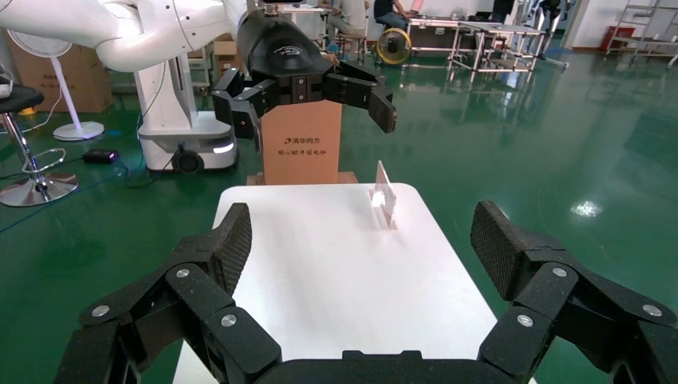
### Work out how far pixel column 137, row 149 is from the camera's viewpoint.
261.9 centimetres.

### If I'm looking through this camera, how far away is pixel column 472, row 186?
236.9 centimetres.

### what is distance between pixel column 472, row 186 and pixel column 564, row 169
78.1 centimetres.

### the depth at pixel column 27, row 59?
274.9 centimetres.

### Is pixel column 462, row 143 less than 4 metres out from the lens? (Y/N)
Y.

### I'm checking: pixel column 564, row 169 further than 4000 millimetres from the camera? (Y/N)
N.

